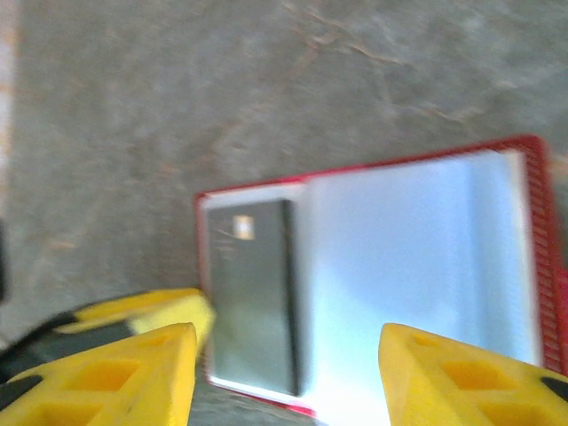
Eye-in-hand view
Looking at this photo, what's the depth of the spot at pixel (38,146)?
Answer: ~36.8 centimeters
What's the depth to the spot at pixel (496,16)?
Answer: ~11.5 centimeters
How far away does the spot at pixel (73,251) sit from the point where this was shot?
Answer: ~30.4 centimeters
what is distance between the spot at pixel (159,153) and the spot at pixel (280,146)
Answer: ~10.3 centimeters
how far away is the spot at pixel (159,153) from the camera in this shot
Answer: ~23.0 centimeters
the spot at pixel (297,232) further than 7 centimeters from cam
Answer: yes
